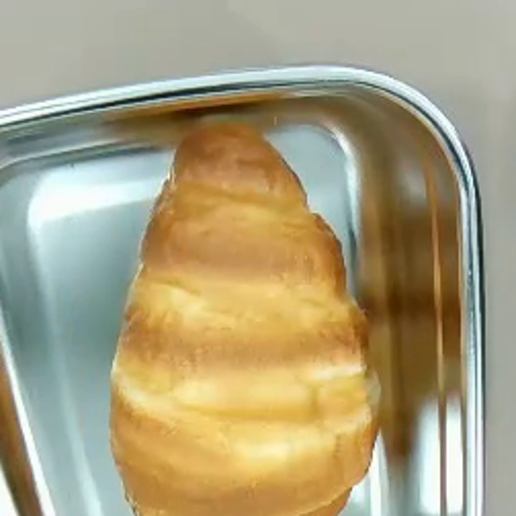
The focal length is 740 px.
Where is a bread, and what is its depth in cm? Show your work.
Position in the image: (244, 428)
Endpoints: (111, 383), (371, 383)
Size in the image = 371 − 111 = 260 px
Actual size ≈ 6.1 cm
Distance = focal length × actual size ÷ size in the image = 740 × 6.1 ÷ 260 = 17.4 cm
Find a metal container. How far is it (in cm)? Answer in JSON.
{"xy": [3, 226], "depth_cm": 18.5}
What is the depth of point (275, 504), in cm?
17.3
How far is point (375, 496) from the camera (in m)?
0.225
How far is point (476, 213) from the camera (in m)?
0.144
